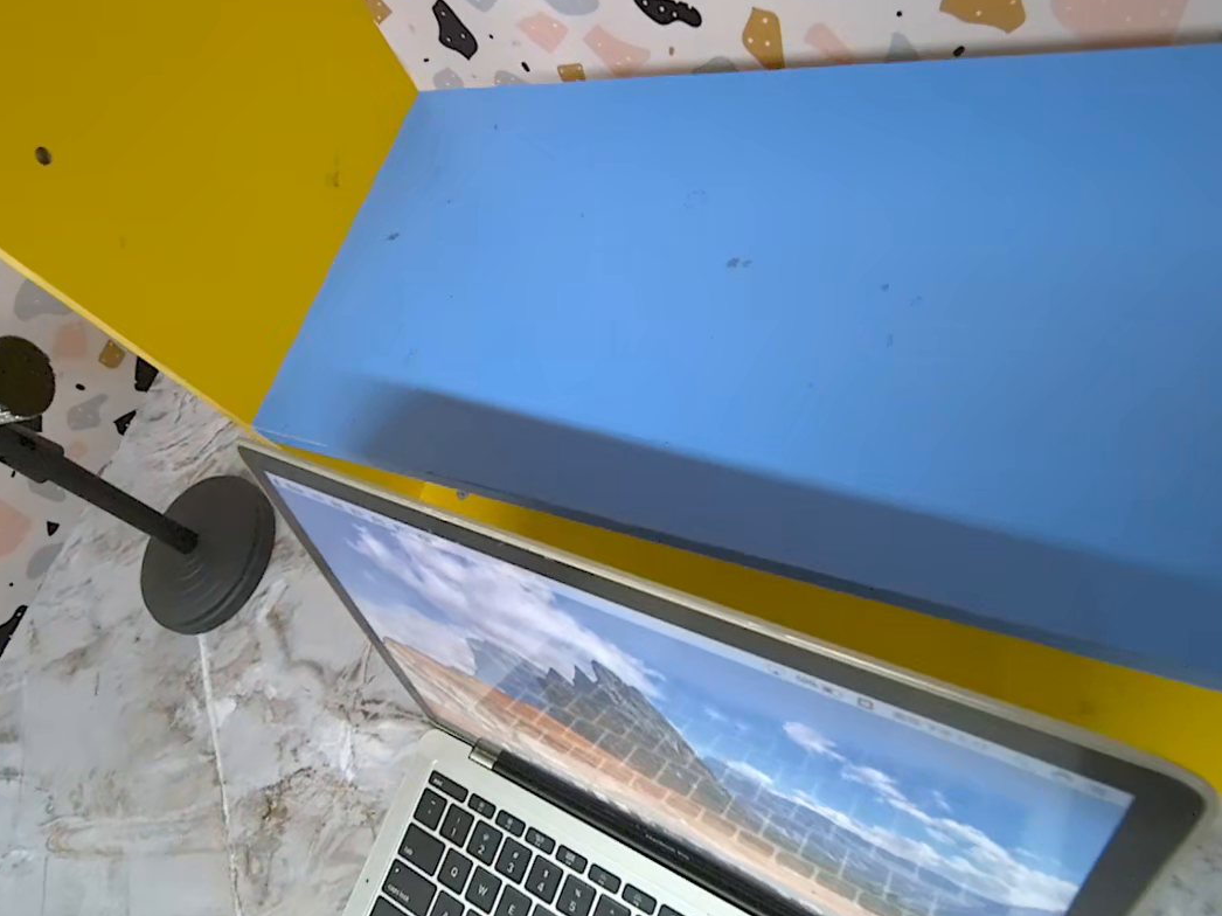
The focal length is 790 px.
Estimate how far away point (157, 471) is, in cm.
64.4
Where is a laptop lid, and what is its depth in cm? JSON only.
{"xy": [934, 819], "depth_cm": 20.3}
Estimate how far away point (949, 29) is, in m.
0.423
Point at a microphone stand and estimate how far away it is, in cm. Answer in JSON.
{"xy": [209, 547], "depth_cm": 55.9}
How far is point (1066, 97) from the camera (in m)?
0.271
